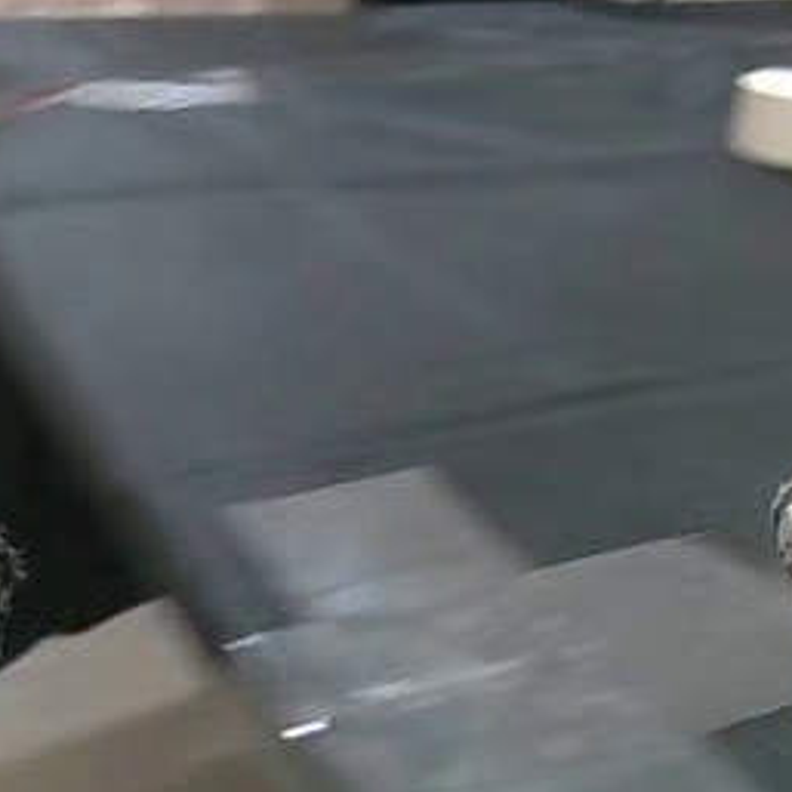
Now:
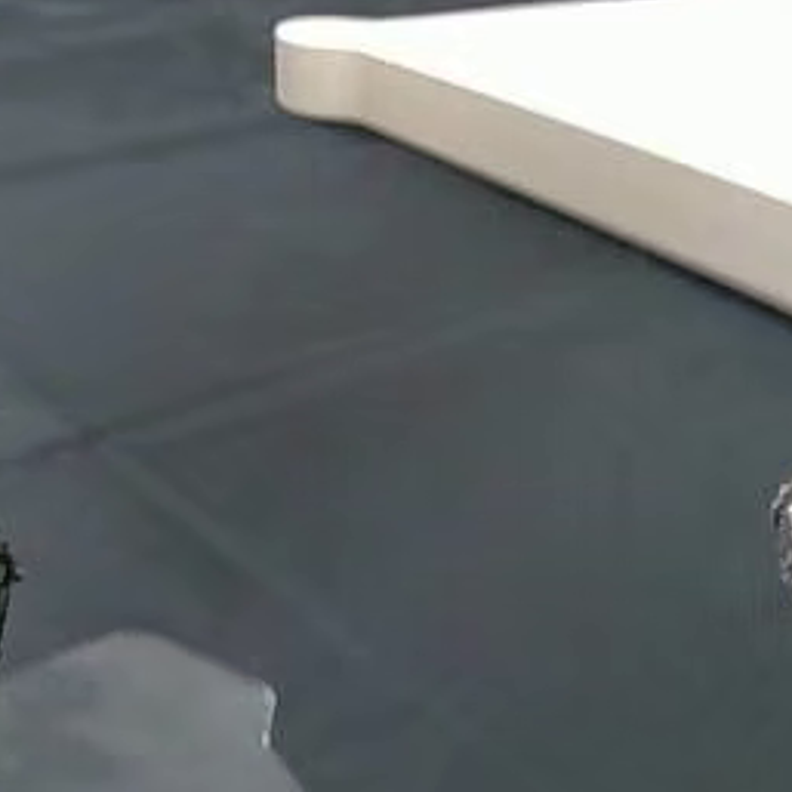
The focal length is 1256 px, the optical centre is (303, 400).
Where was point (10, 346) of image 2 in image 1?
[524, 316]
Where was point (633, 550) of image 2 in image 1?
out of view
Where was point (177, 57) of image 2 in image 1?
[602, 88]
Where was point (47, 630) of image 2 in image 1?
[632, 538]
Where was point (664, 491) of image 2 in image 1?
out of view
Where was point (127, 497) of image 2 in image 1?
[669, 447]
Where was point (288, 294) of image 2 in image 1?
[764, 300]
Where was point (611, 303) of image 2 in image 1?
out of view
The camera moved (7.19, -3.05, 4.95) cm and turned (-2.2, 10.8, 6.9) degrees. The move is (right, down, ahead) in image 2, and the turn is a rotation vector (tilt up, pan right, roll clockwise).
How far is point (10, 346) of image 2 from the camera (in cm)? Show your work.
Match in image 1: (524, 316)
Lens distortion: small
Without the rotation = (524, 316) rotated by (2.2, -10.8, -6.9) degrees = (271, 257)
Shift in x = 271 − 10 = 261 px
Pixels from centre = 271 − 303 = -32 px
Depth = (focal length × move right − pixels from centre × move ahead) / shift = (1256 × 7.19 − (-32) × 4.95) / 261 = (9030.64 − (-158.4)) / 261 = 9189.04 / 261 = 35.2 cm
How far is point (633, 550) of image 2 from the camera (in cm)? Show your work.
Match in image 1: out of view, so can't triangulate
Depth by eye ≈ 27.5 cm
